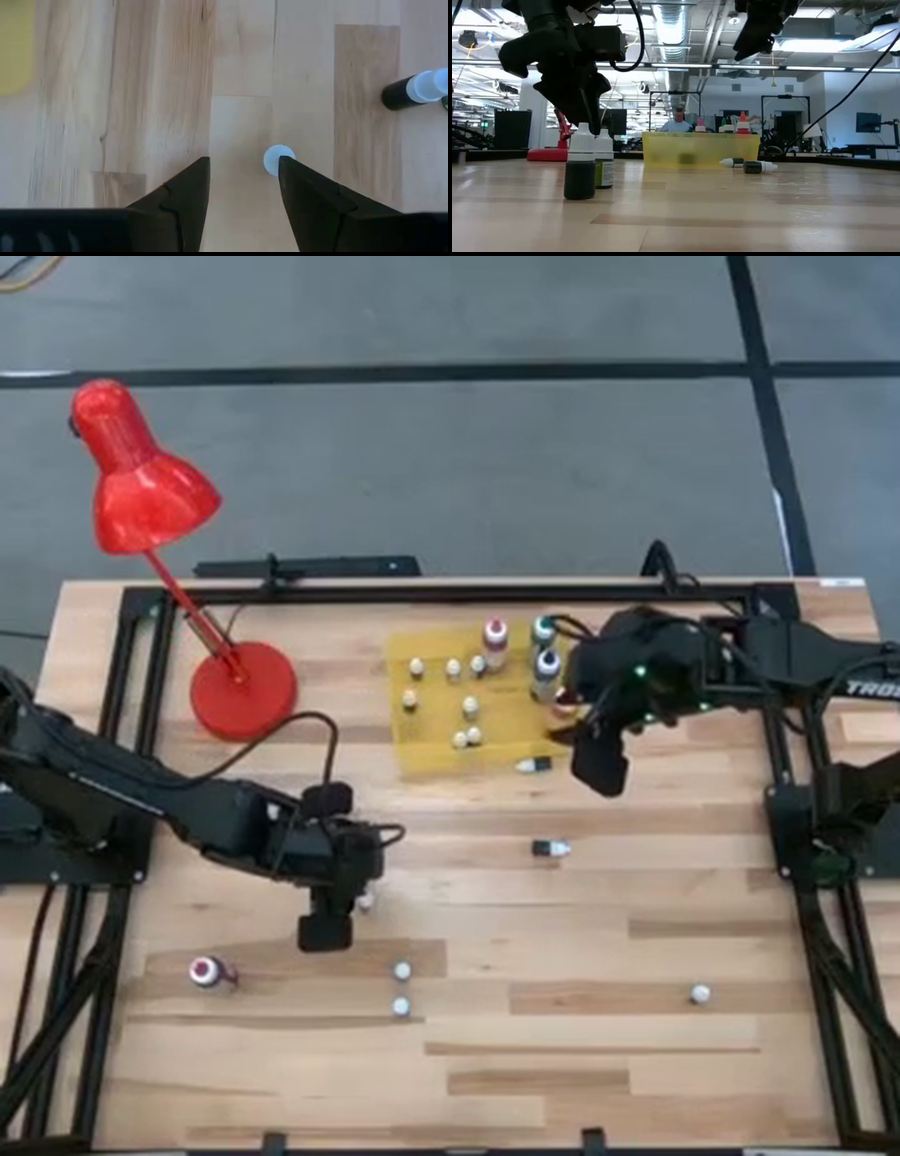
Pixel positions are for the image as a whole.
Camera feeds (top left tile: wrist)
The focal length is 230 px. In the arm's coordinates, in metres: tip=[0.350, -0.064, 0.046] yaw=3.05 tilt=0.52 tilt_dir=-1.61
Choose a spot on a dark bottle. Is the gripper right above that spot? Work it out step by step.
Dark bottle: at (413, 89)
Going straight down, the gripper lands at: (242, 167)
Offset right in the image ≈ 0.099 m
Offset up in the image ≈ 0.043 m
Image right, in the arm's axes = (cos(yaw), sin(yaw)) = (cos(3.05), sin(3.05)) = (-0.996, 0.091)
Image up, in the arm's axes = (-sin(yaw), cos(yaw)) = (-0.091, -0.996)
Move = offset right · image right + offset up · image up = 0.099 · (-0.996, 0.091) + 0.043 · (-0.091, -0.996) = (-0.103, -0.034) m
Target = tip + move = (0.350, -0.064) + (-0.103, -0.034) = (0.247, -0.098) m
Distance to move = √((-0.103)² + (-0.034)²) = 0.108 m
Lined up (within 0.02 m)? 0.108 ≥ 0.02, so no
